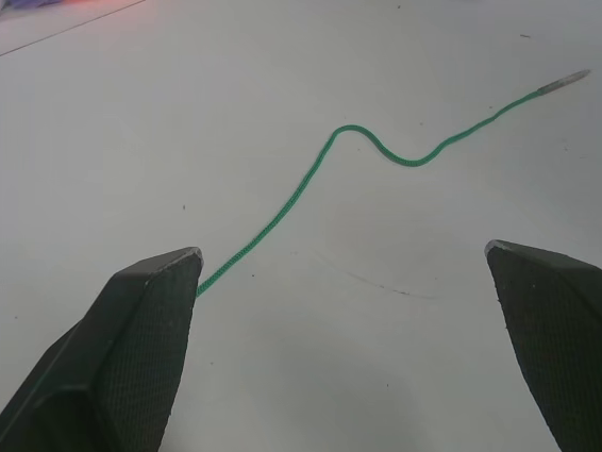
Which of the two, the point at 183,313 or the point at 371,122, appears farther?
the point at 371,122

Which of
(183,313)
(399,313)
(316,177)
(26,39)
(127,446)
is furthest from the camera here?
(26,39)

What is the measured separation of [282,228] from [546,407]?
140 millimetres

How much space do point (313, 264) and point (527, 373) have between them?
0.113m

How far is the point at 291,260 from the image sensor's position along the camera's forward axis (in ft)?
0.624

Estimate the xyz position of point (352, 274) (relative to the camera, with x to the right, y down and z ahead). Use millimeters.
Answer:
(23, 22, 186)

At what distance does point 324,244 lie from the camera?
19.7 cm

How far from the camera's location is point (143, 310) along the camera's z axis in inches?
2.73

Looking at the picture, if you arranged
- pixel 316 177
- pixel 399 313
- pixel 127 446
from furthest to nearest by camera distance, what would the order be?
pixel 316 177
pixel 399 313
pixel 127 446

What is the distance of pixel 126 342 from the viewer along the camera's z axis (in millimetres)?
63

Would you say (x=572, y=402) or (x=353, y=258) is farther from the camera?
(x=353, y=258)

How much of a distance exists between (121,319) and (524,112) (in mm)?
287

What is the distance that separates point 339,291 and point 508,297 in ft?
0.309

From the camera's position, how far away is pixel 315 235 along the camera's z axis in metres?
0.200

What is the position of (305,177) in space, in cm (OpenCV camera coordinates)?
(0.2, -2.6, 22.1)

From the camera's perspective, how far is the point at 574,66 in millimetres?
313

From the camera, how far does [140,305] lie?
6.9 cm

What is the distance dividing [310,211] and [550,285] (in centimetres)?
14.0

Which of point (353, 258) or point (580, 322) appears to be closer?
point (580, 322)

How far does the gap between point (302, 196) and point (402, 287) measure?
0.068 m

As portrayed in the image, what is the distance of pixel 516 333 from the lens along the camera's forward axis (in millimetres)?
89

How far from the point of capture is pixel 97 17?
341 mm

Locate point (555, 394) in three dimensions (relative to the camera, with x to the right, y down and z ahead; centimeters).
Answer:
(4.6, 3.0, 7.4)
